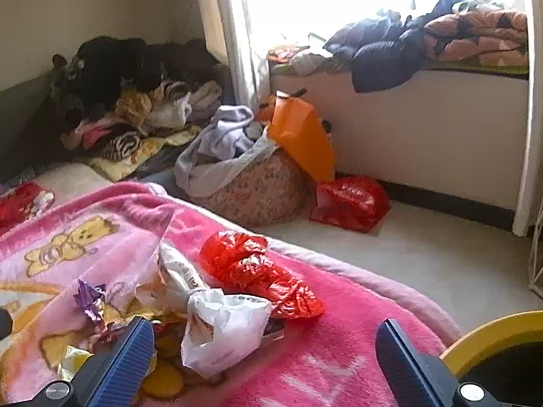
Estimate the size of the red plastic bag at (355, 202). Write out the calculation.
Real size ≈ 34.8 cm
Endpoints: (316, 193), (388, 210)
Size in pixels = √((388 - 316)² + (210 - 193)²) = 74 px
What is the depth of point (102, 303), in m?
0.357
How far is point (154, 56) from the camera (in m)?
1.564
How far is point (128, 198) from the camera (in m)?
0.697
